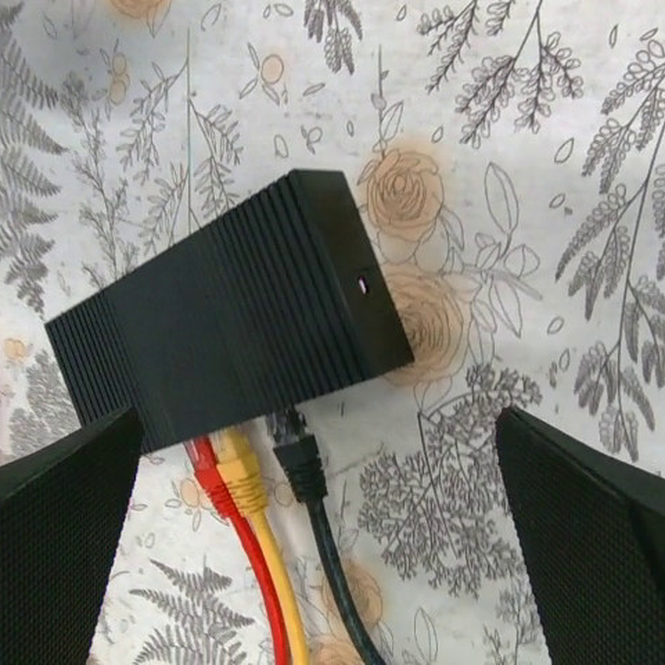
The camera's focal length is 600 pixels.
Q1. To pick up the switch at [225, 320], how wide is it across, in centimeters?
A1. Something like 6.4 centimeters.

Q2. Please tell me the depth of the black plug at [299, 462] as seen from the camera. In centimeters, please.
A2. Its depth is about 20.3 centimeters.

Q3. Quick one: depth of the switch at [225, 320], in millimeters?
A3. The camera is 197 millimeters from the switch at [225, 320].

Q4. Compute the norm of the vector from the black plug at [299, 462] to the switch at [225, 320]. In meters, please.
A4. About 0.054 meters apart.

